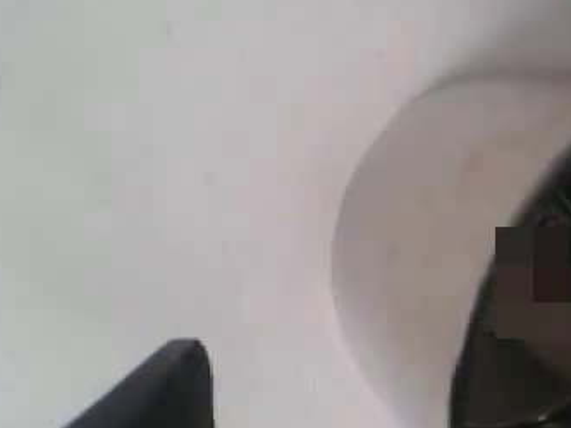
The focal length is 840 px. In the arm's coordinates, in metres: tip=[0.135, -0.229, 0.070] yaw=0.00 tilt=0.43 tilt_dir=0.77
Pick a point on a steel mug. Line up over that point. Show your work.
Steel mug: at (552, 284)
Spot straight below the gripper: (387, 364)
Offset right in the image: about 0.047 m
Offset up in the image: about 0.005 m
Image right, in the arm's axes = (cos(yaw), sin(yaw)) = (cos(0.00), sin(0.00)) = (1.000, 0.000)
Image up, in the arm's axes = (-sin(yaw), cos(yaw)) = (0.000, 1.000)
Move = offset right * image right + offset up * image up = 0.047 * (1.000, 0.000) + 0.005 * (0.000, 1.000) = (0.047, 0.005) m
New position = tip + move = (0.135, -0.229) + (0.047, 0.005) = (0.182, -0.224) m
Distance to move = sqrt(0.047^2 + 0.005^2) = 0.047 m
Lined up to begin with (within 0.02 m)? 0.047 >= 0.02, so no
